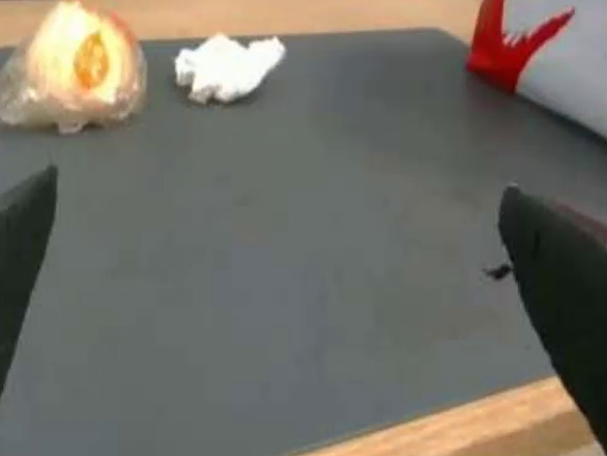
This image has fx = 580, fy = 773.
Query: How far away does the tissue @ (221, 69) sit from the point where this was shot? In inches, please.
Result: 17.3 in.
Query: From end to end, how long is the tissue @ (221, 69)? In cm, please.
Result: 7.5 cm.
